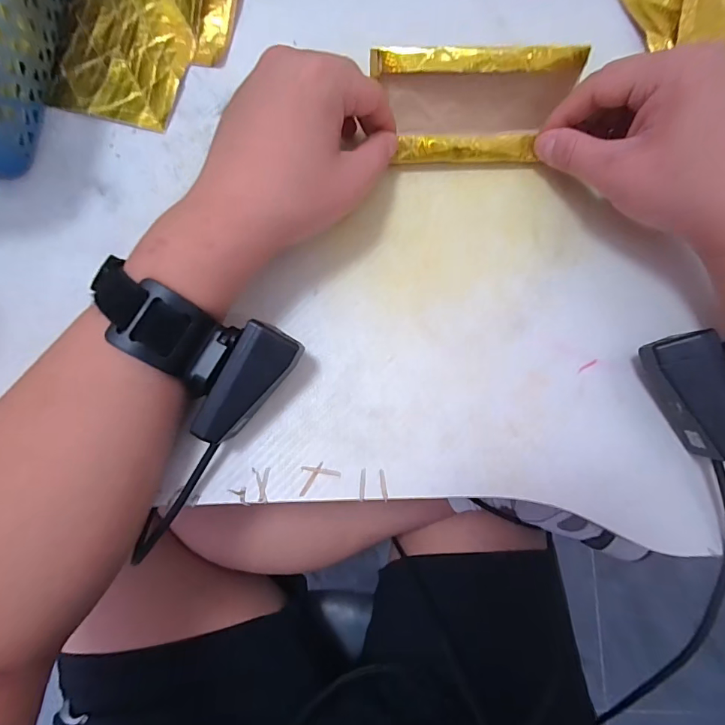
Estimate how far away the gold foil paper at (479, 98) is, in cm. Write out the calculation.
Edges: (369, 63), (588, 60)
Physical span ≈ 13.9 cm
Span in the image = √((588 − 369)² + (63 − 60)²) = 219 px
Focal length ≈ 420 px
Depth = focal length × physical span ÷ span in the image = 420 × 13.9 ÷ 219 = 26.7 cm
